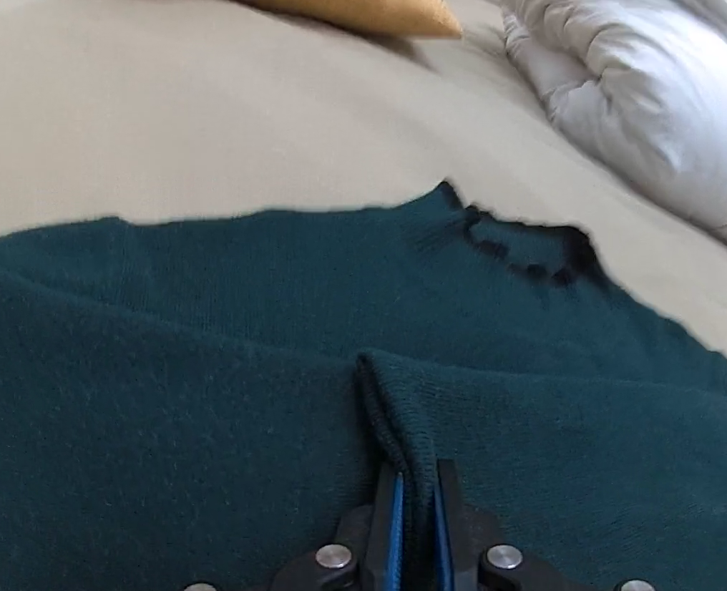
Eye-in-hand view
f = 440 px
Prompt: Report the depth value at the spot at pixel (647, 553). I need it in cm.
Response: approximately 12.9 centimeters

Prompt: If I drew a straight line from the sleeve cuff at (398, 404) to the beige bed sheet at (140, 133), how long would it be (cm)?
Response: approximately 17.6 centimeters

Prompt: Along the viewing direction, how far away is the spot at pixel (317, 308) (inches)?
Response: approximately 6.0 inches

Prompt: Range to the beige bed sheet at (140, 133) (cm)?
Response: approximately 18.8 centimeters

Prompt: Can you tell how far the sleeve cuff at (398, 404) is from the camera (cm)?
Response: approximately 13.0 centimeters

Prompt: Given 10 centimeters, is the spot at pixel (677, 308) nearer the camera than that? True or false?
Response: false

